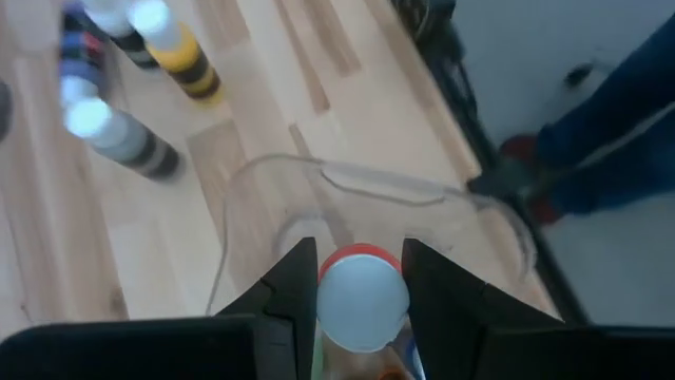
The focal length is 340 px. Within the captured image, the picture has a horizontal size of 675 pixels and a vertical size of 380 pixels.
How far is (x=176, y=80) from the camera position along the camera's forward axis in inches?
10.74

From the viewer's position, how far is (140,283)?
281 mm

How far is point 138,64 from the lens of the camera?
0.304m

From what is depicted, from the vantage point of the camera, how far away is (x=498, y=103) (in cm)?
111.4

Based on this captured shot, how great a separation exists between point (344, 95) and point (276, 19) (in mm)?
106

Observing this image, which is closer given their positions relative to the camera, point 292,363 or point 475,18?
point 292,363

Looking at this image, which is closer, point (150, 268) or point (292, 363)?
point (292, 363)

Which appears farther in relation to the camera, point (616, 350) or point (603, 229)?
point (603, 229)

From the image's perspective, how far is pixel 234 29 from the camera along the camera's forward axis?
1.092 ft

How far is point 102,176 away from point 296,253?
0.956ft

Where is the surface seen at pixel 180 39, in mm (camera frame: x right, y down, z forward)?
(-112, -108, 239)

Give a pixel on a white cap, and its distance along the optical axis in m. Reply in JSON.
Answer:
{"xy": [361, 298], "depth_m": 0.096}

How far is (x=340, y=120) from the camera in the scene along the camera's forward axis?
31.0 centimetres

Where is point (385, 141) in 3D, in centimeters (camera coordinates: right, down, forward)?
(4.1, -4.6, 30.5)

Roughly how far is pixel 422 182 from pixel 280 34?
197 millimetres

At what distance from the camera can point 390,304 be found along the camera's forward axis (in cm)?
9.6

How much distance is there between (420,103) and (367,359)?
222 millimetres

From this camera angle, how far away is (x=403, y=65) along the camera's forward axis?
12.65 inches
